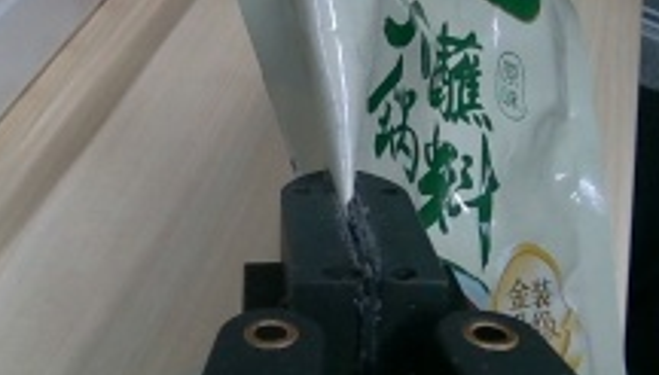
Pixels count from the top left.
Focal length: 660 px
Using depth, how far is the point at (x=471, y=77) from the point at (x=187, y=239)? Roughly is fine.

105 millimeters

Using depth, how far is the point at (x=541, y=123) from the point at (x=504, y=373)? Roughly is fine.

117 millimeters

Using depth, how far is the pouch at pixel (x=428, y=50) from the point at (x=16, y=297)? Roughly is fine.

137 millimeters

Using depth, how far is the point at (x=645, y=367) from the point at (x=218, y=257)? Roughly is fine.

192 millimeters

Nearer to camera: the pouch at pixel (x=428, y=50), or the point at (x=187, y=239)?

the pouch at pixel (x=428, y=50)

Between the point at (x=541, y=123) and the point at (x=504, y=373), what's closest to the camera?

the point at (x=504, y=373)

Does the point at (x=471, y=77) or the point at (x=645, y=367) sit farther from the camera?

the point at (x=645, y=367)

